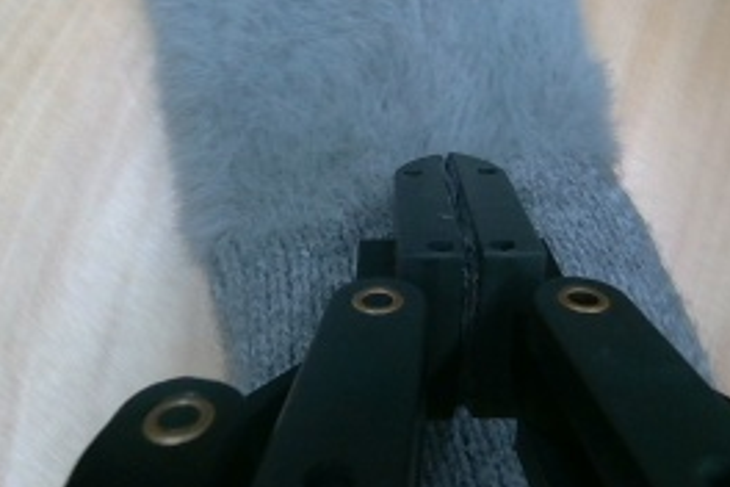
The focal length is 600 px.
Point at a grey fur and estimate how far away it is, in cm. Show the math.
Pixel: (366, 6)
Opposite edges: (178, 176), (604, 89)
Apparent size = sqrt((604 - 178)^2 + (176 - 89)^2) = 435 px
Physical size ≈ 9.9 cm
Distance = focal length * physical size / apparent size = 600 * 9.9 / 435 = 13.7 cm
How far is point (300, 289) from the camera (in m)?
0.111
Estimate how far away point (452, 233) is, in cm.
8.9
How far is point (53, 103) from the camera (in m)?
0.136
